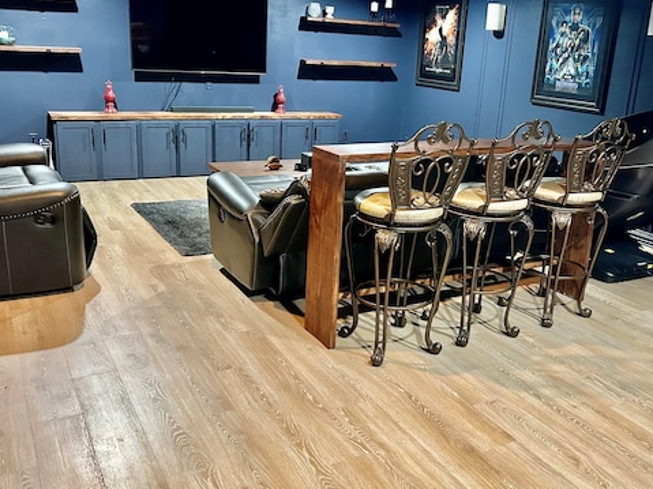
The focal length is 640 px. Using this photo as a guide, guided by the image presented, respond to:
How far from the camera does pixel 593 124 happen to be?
18.9ft

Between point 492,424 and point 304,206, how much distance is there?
1420mm

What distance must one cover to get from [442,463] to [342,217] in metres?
1.29

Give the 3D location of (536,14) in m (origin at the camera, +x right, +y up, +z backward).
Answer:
(2.12, 2.33, -6.36)

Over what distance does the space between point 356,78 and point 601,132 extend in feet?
16.7

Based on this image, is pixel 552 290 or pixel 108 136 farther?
pixel 108 136

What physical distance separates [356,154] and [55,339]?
1749 millimetres

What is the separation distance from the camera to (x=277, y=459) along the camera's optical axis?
7.81 feet

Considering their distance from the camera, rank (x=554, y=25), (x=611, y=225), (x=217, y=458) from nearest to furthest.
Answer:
1. (x=217, y=458)
2. (x=611, y=225)
3. (x=554, y=25)

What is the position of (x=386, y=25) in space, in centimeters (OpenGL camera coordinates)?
(76, 278, -810)

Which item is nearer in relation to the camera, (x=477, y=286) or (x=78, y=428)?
(x=78, y=428)

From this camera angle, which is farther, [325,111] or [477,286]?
[325,111]

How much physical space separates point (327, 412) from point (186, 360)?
0.80 meters

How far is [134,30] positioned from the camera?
6819 mm

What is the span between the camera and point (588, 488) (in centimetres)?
225

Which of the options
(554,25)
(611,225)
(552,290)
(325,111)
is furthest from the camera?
(325,111)

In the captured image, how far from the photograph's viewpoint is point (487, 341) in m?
3.39

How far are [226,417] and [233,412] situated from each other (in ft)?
0.15

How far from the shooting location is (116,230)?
5.06 meters

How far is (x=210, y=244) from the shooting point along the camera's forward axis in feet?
15.6

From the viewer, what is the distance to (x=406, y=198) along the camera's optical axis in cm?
288

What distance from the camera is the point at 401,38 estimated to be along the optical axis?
8.27 m

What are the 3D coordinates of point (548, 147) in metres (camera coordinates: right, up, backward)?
(1.11, 0.48, -3.14)
